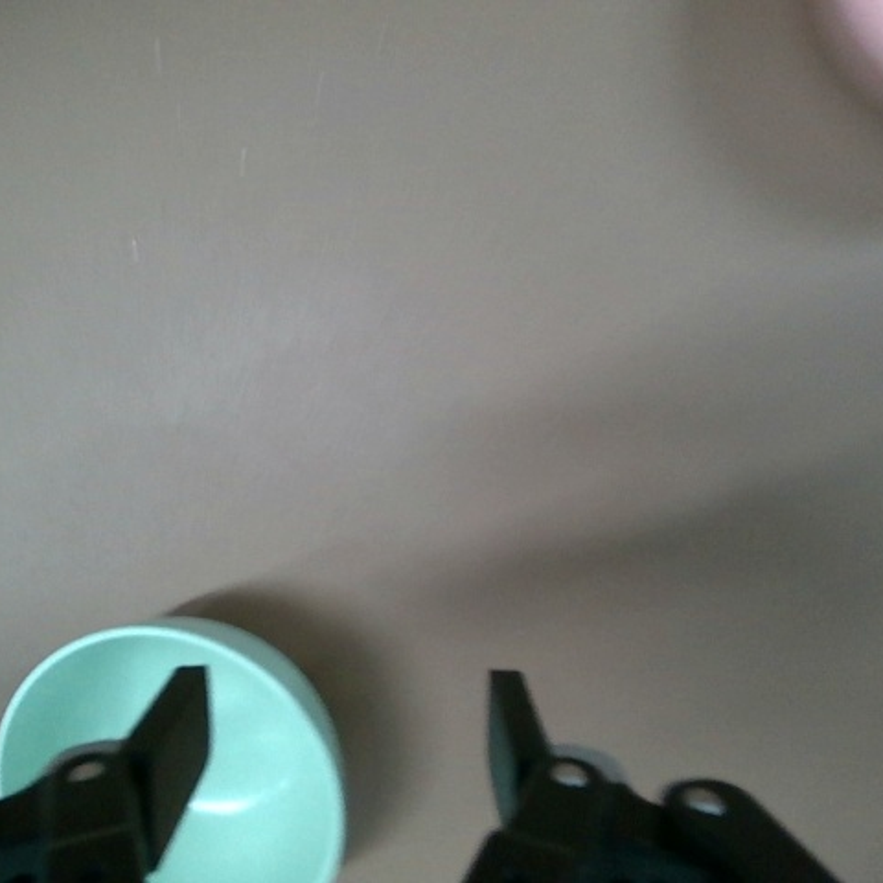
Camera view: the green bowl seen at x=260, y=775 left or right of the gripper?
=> Left, as far as I can tell.
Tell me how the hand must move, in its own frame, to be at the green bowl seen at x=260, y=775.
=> You'd move 1.9 inches left, 3.8 inches down and 5.0 inches forward.
